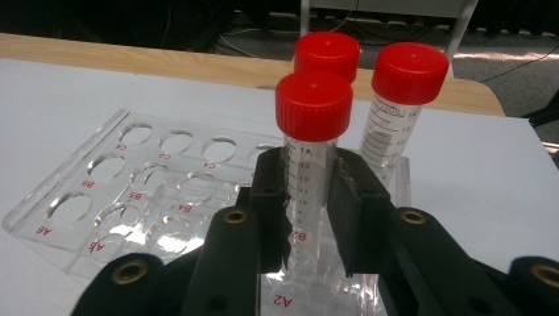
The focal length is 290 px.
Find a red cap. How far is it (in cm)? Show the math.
Position in the image: (313, 92)
Opposite edges: (276, 106), (350, 106)
Size in pixels = 350 - 276 = 74 px
True size ≈ 1.6 cm
Distance from the camera = focal length × true size / size in pixels = 290 × 1.6 / 74 = 6.3 cm
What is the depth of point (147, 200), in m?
0.123
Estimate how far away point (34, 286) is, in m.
0.167
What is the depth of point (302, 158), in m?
0.073
